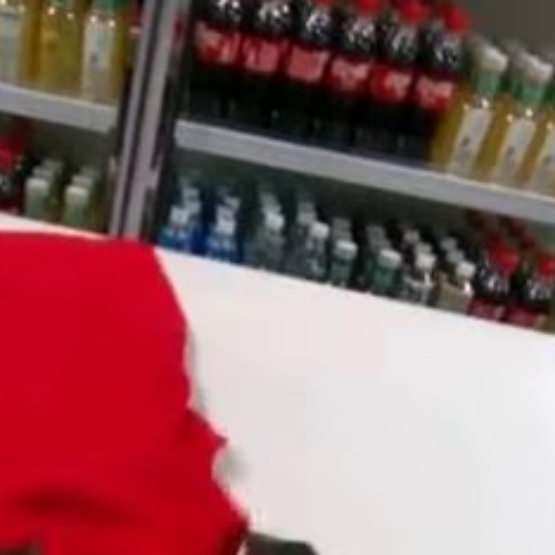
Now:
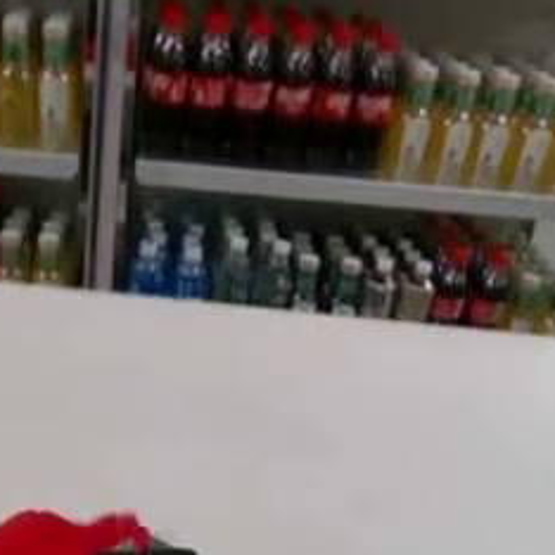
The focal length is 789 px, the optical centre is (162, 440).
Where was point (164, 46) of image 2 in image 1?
[220, 1]
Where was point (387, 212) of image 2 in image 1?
[434, 206]
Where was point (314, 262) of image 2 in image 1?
[351, 250]
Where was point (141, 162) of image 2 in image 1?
[181, 123]
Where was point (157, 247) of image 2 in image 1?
[189, 215]
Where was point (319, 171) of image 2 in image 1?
[367, 154]
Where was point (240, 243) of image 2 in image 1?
[276, 221]
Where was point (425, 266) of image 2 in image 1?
[467, 268]
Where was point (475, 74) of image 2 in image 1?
[546, 69]
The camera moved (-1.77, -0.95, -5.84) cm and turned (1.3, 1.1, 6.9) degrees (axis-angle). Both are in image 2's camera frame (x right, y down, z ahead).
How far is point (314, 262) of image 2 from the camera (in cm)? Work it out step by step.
Match in image 1: (351, 250)
Lens distortion: small
Corrected for the turn = (351, 250) rotated by (-1.3, -1.1, -6.9) degrees = (311, 249)
Disparity in y = 249 - 262 = -13 px
Pixels from centre = 249 - 440 = -191 px
Depth = (focal length * move down - pixels from centre * move ahead) / disparity = (789 * (-0.95) - (-191) * (-5.84)) / (-13) = (-749.55 - 1115.44) / (-13) = -1864.99 / (-13) = 143.5 cm
